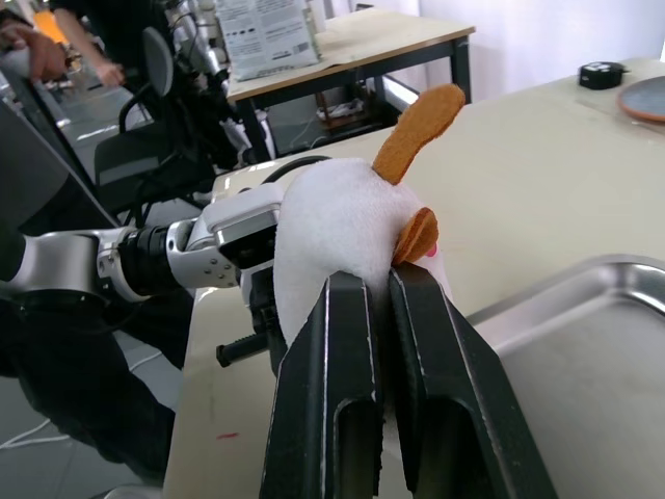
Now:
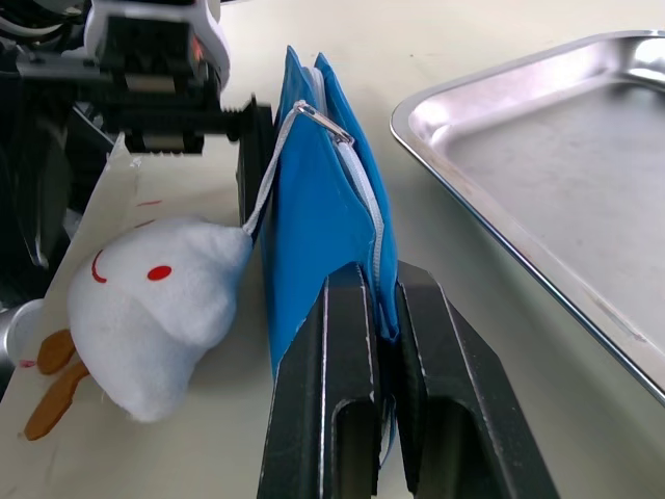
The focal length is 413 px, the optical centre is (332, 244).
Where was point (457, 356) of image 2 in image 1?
on the gripper
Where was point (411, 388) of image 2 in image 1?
on the gripper
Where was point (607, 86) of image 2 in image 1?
[609, 306]
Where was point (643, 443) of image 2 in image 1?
out of view
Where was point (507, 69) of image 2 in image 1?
[521, 302]
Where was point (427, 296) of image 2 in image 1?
on the gripper
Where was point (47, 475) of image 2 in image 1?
out of view
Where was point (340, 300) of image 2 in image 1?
on the gripper
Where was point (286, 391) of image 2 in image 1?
on the gripper
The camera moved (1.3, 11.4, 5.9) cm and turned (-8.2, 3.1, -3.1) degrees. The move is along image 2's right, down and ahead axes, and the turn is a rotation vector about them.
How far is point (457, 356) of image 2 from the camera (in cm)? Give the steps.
In image 1: it moves with the camera, so can't triangulate
Depth by eye ≈ 6.4 cm
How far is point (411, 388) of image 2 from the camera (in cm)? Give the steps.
In image 1: it moves with the camera, so can't triangulate
Depth by eye ≈ 6.2 cm
